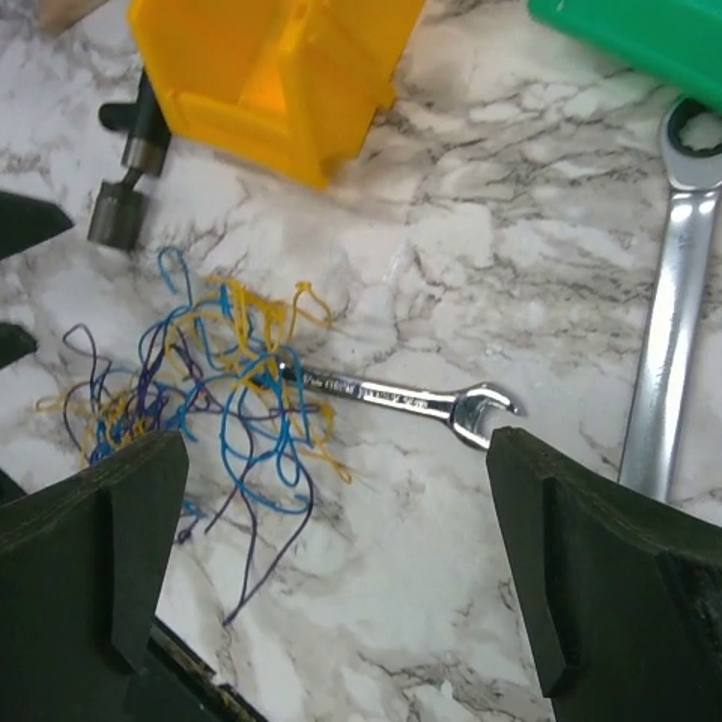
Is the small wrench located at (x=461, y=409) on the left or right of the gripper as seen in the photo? right
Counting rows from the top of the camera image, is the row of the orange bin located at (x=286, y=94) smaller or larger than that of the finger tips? smaller
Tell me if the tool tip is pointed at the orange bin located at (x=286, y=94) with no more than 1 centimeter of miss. no
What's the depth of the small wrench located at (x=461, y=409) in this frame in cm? approximately 25.8 centimeters
